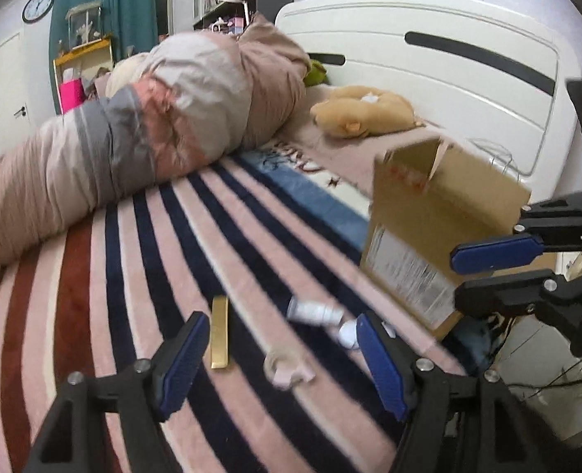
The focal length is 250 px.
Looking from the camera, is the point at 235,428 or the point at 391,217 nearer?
the point at 235,428

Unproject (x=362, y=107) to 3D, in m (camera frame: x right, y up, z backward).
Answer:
(0.168, 0.301, -0.516)

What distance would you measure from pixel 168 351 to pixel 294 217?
36.7 cm

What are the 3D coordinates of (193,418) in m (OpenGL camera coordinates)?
(-0.093, -0.174, -0.183)

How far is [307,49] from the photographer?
0.987 m

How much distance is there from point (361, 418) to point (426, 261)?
16.9 cm

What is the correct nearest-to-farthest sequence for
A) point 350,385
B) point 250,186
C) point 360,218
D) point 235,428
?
point 235,428
point 350,385
point 360,218
point 250,186

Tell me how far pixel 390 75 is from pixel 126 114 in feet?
2.737

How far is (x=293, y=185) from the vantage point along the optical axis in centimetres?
52.1

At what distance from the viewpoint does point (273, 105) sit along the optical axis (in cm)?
58.1

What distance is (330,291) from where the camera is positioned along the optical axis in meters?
0.313

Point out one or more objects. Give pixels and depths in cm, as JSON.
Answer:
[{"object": "cardboard box", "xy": [428, 232], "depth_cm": 21.2}, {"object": "small white bottle", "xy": [314, 312], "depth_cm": 26.8}, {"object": "gold bar", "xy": [218, 332], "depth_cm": 24.9}, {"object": "striped blanket", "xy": [121, 265], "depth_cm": 33.7}]

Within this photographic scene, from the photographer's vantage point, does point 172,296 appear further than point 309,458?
Yes

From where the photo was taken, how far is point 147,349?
0.766 feet

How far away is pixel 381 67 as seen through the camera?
2.414ft

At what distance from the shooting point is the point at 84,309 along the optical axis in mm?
262

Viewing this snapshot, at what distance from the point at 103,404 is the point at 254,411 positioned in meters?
0.184

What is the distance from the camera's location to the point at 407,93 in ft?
2.300
